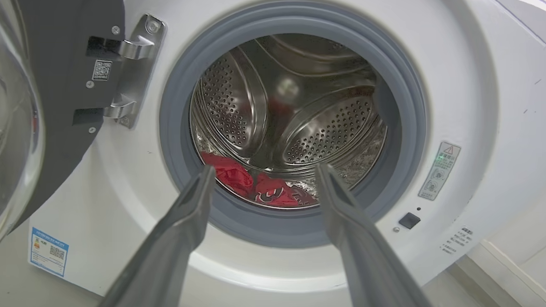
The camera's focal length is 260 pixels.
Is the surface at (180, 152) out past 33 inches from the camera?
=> no
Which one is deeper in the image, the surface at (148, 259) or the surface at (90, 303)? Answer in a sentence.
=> I think the surface at (90, 303).
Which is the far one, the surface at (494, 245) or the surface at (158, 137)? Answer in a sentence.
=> I think the surface at (494, 245).
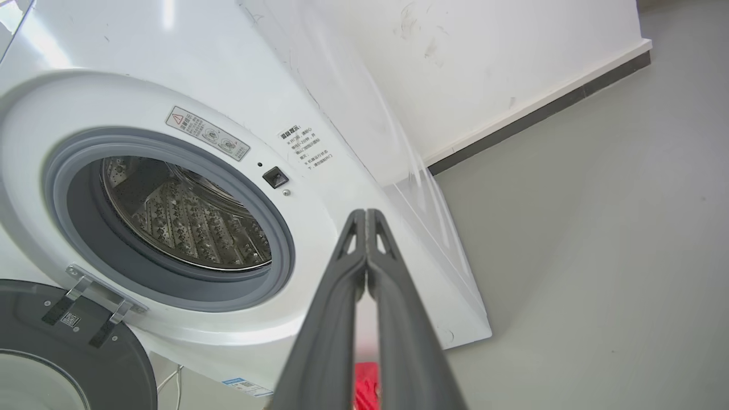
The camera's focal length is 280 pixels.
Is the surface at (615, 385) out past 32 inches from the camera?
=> no
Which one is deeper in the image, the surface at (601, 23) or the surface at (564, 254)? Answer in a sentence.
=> I think the surface at (601, 23).
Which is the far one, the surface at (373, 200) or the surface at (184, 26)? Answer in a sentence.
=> I think the surface at (373, 200).
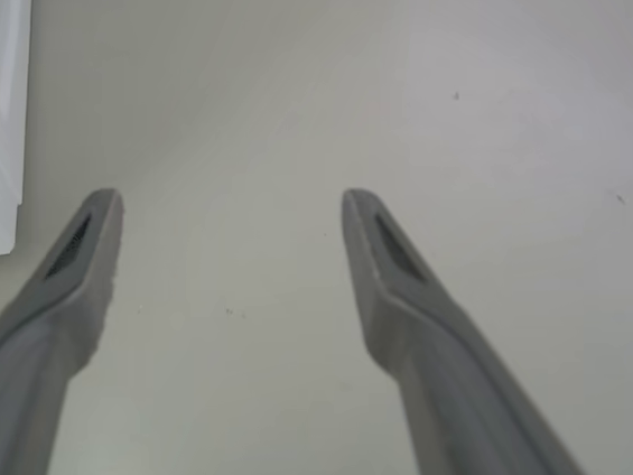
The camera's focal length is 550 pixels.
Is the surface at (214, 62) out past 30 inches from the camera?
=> no
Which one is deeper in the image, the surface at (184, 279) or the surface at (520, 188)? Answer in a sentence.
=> I think the surface at (520, 188).
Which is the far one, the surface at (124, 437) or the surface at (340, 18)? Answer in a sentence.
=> I think the surface at (340, 18).
